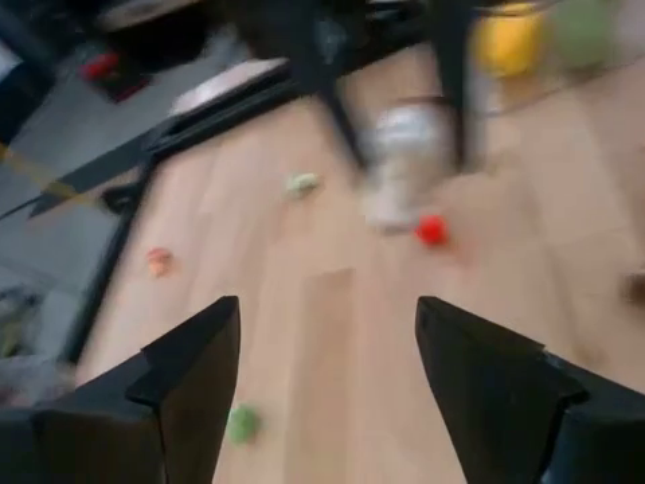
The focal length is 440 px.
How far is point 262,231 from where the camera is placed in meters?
0.459

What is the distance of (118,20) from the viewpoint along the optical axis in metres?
0.140

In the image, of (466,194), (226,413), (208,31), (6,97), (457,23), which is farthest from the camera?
(6,97)

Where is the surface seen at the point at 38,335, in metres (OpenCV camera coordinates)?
(-1.652, 0.543, 2.401)

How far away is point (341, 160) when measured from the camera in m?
0.458

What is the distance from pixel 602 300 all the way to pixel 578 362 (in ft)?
0.133

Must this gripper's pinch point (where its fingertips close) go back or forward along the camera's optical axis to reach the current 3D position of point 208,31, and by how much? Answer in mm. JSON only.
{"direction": "forward", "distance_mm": 54}

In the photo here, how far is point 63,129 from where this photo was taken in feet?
15.089

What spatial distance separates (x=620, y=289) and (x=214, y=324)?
0.260 metres

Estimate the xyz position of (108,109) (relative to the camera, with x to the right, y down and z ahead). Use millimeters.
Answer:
(-2145, -1324, 4210)

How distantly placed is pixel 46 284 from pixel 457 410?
3.227 meters

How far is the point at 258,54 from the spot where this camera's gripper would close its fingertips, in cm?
10.0

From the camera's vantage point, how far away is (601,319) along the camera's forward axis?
0.841ft

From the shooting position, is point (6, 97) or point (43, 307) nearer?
point (43, 307)

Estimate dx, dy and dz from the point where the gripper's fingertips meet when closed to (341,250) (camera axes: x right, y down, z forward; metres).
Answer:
(0.014, -0.012, 0.278)

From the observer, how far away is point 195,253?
0.501 m

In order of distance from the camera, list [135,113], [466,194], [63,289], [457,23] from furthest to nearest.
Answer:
[135,113], [63,289], [466,194], [457,23]

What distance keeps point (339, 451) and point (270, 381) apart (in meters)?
0.083

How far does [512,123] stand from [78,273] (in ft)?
9.166

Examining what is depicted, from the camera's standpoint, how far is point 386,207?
0.353ft

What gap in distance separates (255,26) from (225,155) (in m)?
0.478

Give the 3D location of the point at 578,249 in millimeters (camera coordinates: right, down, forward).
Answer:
(162, 5, 286)

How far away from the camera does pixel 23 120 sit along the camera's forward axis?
180.09 inches

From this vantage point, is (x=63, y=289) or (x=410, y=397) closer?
(x=410, y=397)

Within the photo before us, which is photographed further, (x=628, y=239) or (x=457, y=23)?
(x=628, y=239)

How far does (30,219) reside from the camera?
3.595 m

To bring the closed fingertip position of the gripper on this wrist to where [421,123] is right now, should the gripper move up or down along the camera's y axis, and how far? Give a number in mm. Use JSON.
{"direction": "up", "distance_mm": 50}
